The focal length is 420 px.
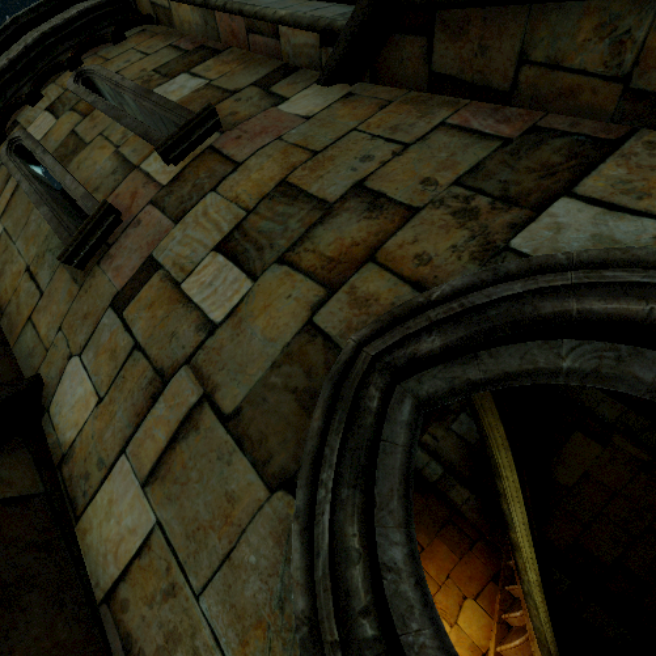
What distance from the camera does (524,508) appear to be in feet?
23.4

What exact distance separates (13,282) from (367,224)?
317 cm

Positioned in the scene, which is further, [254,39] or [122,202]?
[254,39]

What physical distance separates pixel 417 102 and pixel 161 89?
7.79ft

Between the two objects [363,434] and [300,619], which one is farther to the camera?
[363,434]

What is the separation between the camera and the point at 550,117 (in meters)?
2.21

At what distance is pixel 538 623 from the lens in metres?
6.26

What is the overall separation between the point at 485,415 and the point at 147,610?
21.6 ft

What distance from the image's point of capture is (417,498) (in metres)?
9.98

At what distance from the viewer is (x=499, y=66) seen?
89.5 inches

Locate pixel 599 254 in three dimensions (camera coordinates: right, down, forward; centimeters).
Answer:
(88, -24, 145)

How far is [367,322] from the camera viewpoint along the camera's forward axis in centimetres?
172

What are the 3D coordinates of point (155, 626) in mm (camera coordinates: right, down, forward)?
(-716, 1230, 1672)

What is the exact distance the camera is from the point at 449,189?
6.59 feet

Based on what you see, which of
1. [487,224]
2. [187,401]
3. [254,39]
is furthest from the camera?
[254,39]

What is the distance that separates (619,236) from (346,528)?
1.43m

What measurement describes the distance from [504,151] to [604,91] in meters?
0.47

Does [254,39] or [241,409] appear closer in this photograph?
[241,409]

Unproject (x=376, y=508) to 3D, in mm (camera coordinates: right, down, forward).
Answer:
(172, 665, 1557)

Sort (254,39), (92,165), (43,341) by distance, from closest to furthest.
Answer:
(43,341) → (92,165) → (254,39)

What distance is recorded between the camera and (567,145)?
203 cm

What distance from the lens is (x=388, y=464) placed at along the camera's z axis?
5.25ft

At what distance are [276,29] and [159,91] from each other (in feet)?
3.80
